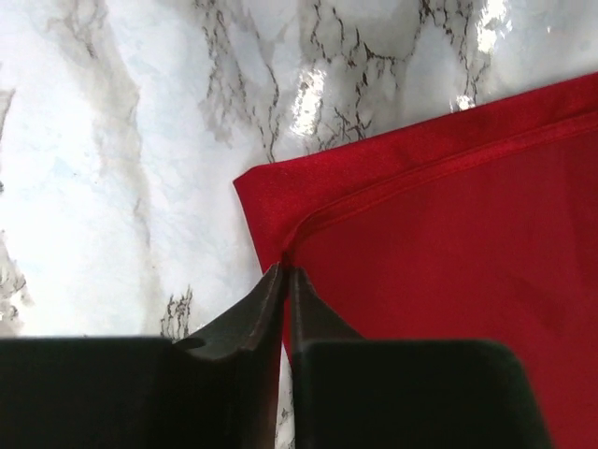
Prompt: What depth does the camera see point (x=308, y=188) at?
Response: Roughly 16cm from the viewpoint.

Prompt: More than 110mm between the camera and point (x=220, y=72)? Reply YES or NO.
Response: YES.

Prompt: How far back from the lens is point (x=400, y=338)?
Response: About 18cm from the camera.

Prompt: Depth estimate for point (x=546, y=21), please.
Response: It's roughly 16cm from the lens.

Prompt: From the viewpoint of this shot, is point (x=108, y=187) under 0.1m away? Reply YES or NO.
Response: NO.

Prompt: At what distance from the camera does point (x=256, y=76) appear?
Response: 16cm or so.

